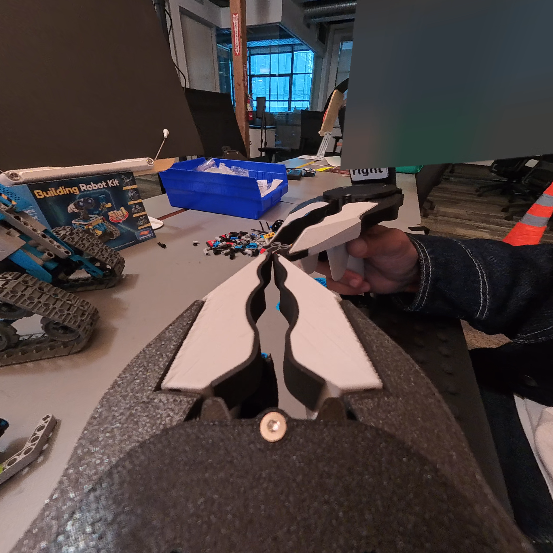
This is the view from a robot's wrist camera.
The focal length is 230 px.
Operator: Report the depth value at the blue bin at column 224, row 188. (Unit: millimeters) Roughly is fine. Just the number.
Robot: 558
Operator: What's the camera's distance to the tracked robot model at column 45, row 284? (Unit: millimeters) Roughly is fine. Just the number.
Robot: 228
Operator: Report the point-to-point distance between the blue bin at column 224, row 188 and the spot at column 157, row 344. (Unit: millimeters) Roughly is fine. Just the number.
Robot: 542
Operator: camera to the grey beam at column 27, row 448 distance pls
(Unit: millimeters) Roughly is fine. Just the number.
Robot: 164
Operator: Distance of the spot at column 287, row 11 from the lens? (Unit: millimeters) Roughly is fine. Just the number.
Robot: 4330
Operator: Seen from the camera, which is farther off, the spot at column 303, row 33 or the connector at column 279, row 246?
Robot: spot at column 303, row 33
